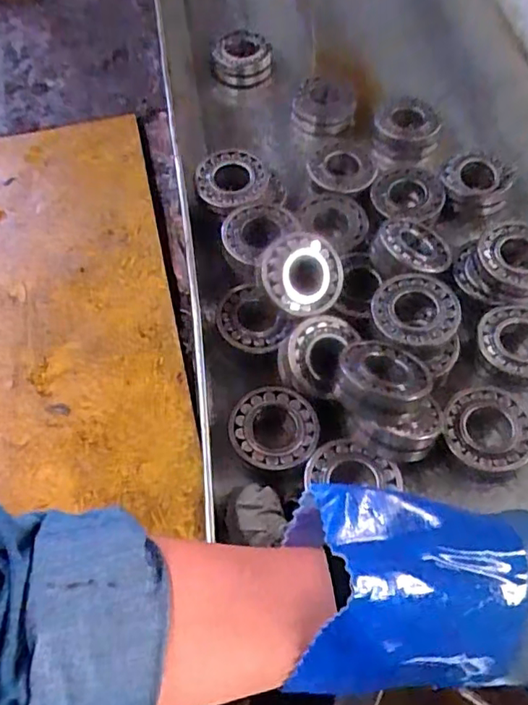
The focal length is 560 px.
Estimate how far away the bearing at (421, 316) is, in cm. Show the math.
Edges: (370, 311), (461, 311)
Physical size ~ 12.5 cm
Size in pixels = 461 - 370 = 91 px
Distance = focal length * physical size / size in pixels = 560 * 12.5 / 91 = 76.9 cm
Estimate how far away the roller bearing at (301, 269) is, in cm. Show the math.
Edges: (301, 231), (301, 317)
Physical size ~ 12.3 cm
Size in pixels = 317 - 231 = 86 px
Distance = focal length * physical size / size in pixels = 560 * 12.3 / 86 = 80.1 cm
